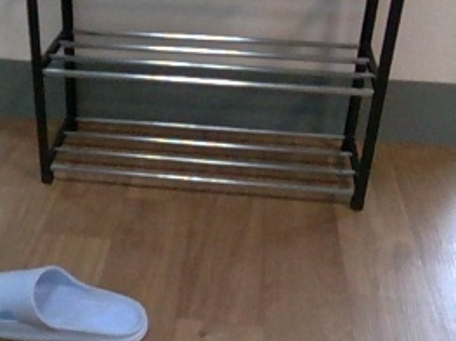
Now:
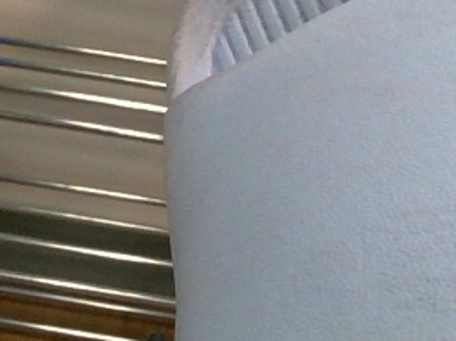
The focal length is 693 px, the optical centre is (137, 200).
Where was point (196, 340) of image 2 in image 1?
moved
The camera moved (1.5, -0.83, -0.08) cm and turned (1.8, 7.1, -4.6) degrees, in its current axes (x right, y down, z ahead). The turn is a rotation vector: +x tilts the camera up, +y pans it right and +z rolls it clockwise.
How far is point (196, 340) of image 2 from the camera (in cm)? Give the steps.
Same point in image 1: it moved, so can't triangulate
Depth by eye ≈ 8.0 cm
